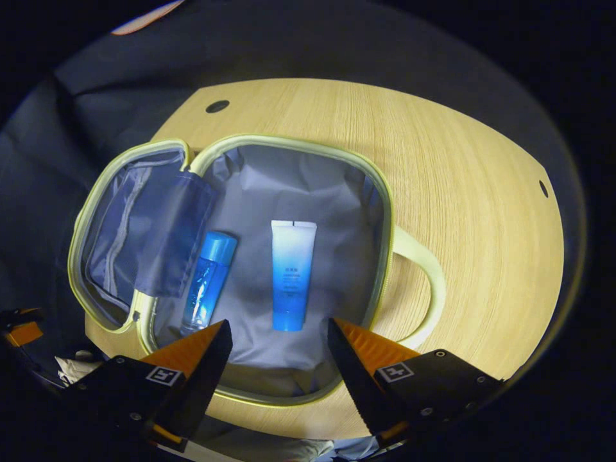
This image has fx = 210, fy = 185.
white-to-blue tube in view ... Yes.
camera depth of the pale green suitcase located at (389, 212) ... 0.168 m.
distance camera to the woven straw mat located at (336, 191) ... No woven straw mat in this image.
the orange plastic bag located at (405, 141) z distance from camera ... Not in view.
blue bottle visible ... Yes.
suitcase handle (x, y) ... (438, 283)
